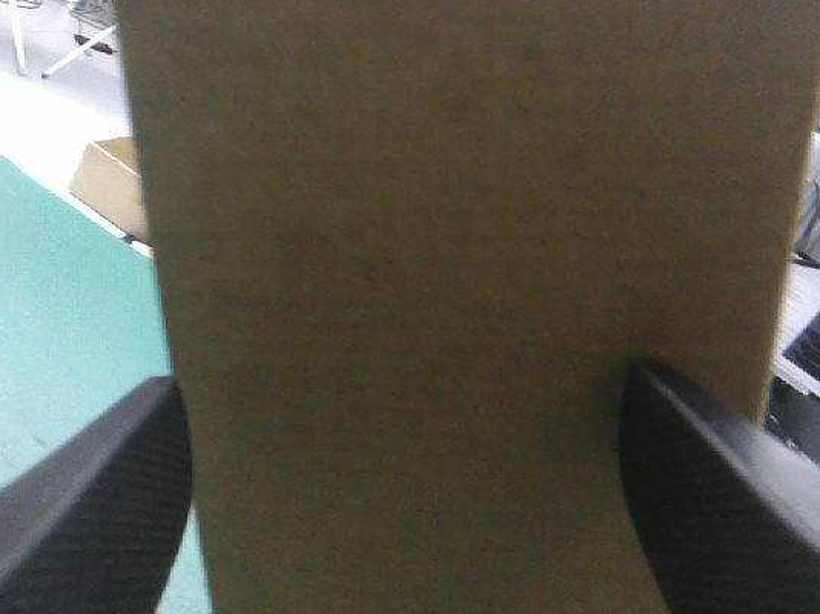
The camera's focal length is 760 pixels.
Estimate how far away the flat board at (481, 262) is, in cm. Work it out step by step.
Physical size ≈ 9.3 cm
Edges: (157, 262), (786, 262)
Size in pixels = 786 − 157 = 629 px
Distance = focal length × physical size ÷ size in pixels = 760 × 9.3 ÷ 629 = 11.2 cm
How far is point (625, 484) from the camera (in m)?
0.118
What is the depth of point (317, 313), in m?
0.116
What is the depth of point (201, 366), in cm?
11.8
